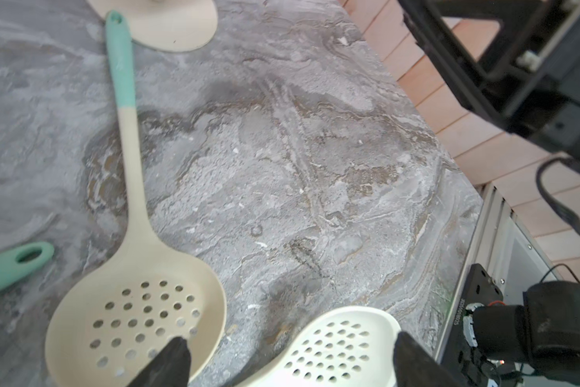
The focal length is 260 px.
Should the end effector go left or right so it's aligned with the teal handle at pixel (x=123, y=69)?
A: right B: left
B
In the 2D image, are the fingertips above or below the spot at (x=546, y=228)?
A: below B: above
A
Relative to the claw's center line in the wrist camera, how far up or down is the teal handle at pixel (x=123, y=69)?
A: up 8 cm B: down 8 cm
A
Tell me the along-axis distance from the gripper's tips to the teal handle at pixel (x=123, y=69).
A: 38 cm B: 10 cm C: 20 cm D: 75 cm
C
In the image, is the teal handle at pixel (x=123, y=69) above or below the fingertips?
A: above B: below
A
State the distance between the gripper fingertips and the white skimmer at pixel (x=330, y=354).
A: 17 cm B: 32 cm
A
